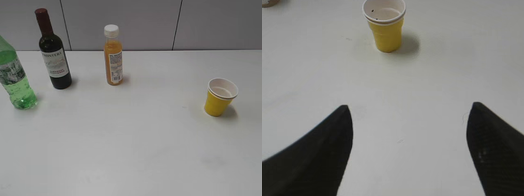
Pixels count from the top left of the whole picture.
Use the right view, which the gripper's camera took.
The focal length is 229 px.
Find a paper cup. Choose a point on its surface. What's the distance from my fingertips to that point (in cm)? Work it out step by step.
Where the fingertips would meet: at (410, 123), depth ≈ 12.1 cm
Paper cup: at (384, 23), depth ≈ 35.4 cm
Forward = object depth - fingertip depth = 35.4 - 12.1 = 23.3 cm
Right of the fingertips ≈ -4.2 cm
Down from the fingertips ≈ -10.6 cm
Total distance = sqrt(forward^2 + right^2 + down^2) = sqrt(23.3^2 + (-4.2)^2 + (-10.6)^2) = 25.9 cm
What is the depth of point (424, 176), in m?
0.30
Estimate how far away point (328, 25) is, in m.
0.47
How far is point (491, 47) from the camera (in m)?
0.43
